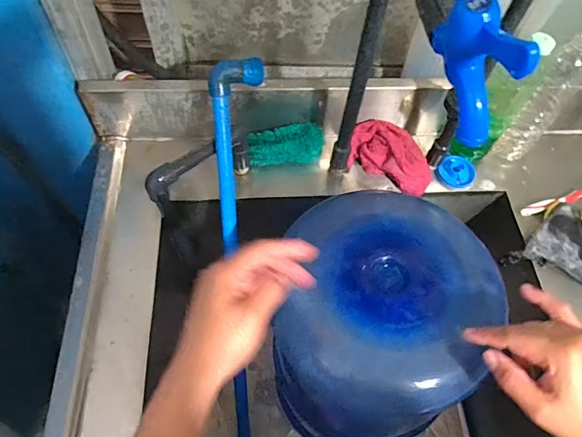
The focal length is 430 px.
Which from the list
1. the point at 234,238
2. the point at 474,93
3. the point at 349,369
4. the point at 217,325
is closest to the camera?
the point at 474,93

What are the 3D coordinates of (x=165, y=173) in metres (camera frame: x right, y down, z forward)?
(-0.160, -0.057, 0.559)

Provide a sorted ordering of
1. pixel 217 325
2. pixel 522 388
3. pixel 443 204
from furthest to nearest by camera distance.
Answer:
pixel 443 204 → pixel 522 388 → pixel 217 325

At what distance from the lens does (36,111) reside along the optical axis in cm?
68.2

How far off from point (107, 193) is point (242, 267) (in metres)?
0.38

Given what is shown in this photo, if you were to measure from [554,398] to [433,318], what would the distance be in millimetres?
118

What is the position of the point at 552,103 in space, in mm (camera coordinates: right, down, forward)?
(392, -172, 637)

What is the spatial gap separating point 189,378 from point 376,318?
19.9 cm

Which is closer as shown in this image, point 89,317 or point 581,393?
point 581,393

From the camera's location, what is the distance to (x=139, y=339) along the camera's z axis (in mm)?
537

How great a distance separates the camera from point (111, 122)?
0.66m

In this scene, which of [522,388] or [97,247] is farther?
[97,247]

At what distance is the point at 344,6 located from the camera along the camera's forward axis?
664mm

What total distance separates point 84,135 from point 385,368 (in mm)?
598

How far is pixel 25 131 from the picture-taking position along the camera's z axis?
28.24 inches

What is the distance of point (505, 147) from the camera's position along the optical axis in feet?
2.28

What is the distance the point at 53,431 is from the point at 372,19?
551mm

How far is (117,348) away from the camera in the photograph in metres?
0.53

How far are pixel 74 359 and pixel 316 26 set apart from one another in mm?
585

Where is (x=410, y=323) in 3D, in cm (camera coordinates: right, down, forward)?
(11.6, 10.2, 41.7)

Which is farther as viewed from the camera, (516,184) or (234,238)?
(516,184)

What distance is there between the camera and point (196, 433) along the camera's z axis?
0.984 feet

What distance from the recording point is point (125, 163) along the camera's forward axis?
0.67 m
